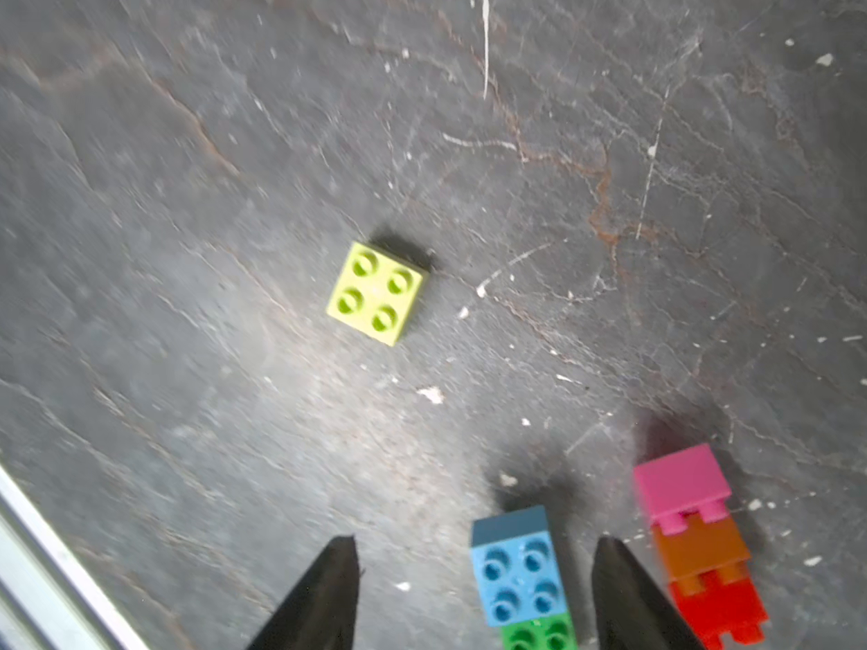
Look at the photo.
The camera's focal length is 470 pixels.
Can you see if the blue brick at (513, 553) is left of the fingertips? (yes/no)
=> no
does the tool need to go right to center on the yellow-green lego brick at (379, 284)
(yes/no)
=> no
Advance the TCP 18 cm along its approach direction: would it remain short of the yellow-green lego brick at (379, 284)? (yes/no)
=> no
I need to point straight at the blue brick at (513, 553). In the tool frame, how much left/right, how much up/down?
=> right by 1.1 cm and down by 7.8 cm
